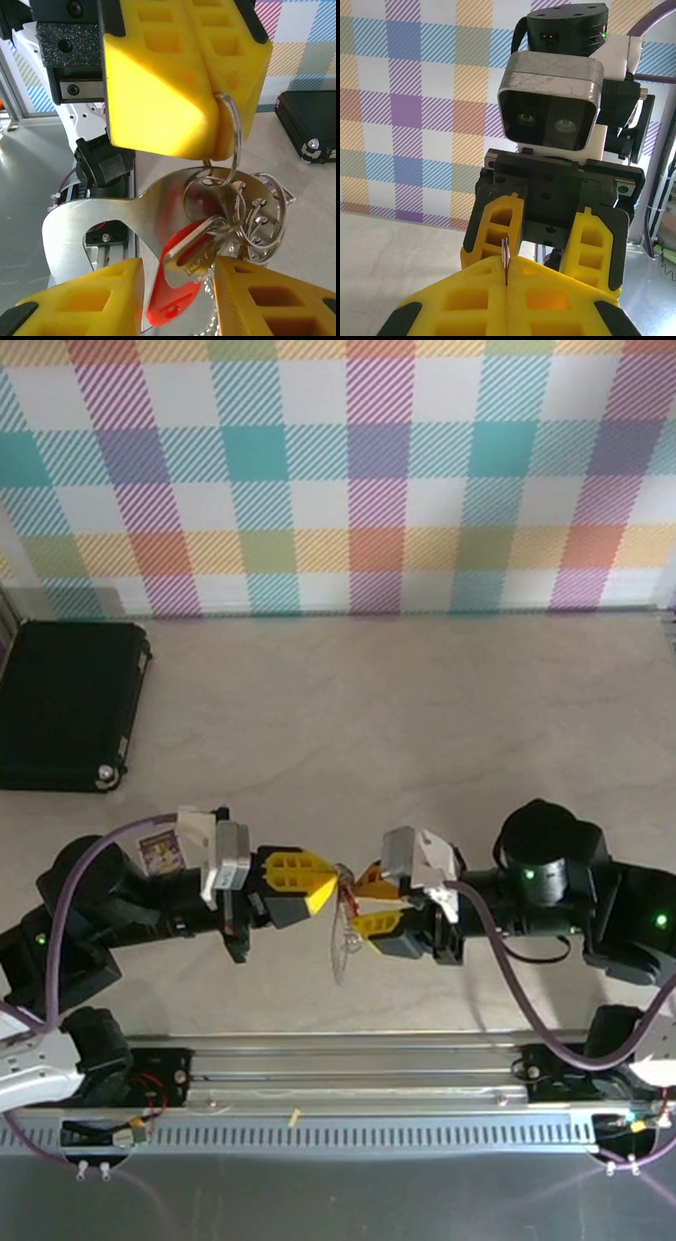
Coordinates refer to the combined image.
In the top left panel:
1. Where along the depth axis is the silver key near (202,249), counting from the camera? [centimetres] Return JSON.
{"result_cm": 8.9}
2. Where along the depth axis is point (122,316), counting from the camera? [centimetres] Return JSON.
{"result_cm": 6.3}
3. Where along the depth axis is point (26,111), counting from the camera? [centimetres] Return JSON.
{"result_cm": 72.2}
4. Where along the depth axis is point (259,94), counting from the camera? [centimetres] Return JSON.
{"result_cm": 7.8}
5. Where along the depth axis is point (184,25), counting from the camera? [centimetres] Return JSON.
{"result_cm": 8.1}
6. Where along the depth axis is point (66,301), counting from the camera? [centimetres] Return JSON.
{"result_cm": 6.7}
